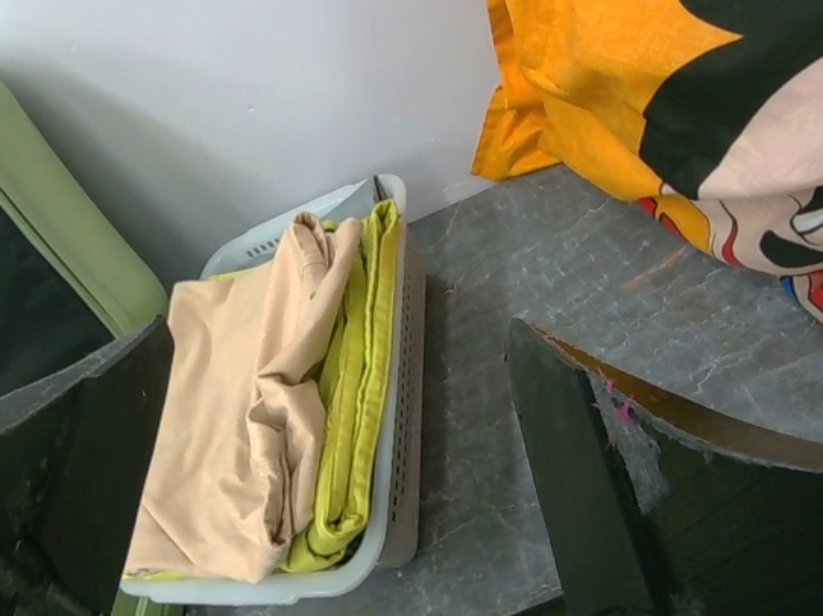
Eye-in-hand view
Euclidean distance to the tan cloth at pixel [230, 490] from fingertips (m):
0.294
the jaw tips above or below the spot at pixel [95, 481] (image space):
above
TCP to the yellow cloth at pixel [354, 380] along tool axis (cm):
11.5
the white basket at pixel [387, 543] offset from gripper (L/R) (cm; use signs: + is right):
2.9
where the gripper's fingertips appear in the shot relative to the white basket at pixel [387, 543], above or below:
above
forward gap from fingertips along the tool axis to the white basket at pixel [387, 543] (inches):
0.9
